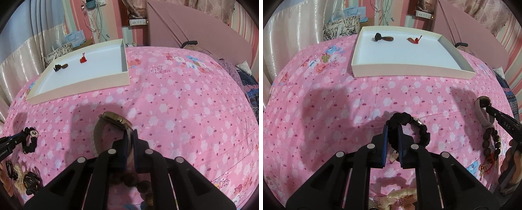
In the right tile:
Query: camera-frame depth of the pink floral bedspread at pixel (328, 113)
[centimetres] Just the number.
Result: 14
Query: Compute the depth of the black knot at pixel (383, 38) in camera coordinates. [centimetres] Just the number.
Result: 27
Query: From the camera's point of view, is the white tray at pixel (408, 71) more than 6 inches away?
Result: yes
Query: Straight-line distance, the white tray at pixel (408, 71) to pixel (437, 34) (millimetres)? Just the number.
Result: 302
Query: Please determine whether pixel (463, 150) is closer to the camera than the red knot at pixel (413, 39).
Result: yes
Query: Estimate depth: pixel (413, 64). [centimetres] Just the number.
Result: 18
